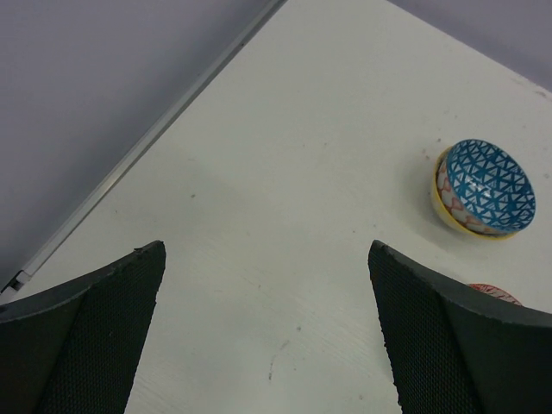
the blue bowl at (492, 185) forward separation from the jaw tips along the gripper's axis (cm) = 21.8
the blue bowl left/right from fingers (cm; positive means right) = 27.4
